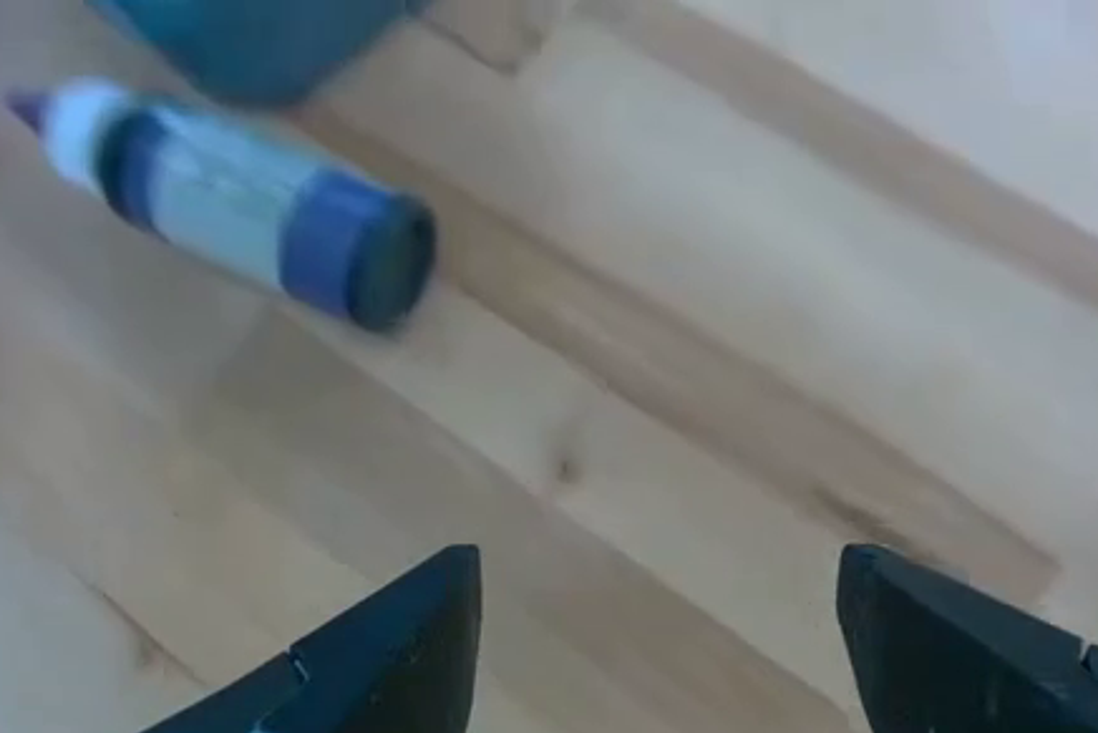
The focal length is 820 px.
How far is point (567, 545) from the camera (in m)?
0.204
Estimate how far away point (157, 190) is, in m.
0.194
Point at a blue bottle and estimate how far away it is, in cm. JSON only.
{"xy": [258, 49], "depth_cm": 21.6}
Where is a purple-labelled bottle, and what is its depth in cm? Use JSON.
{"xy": [245, 200], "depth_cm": 18.9}
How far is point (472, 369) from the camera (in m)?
0.213
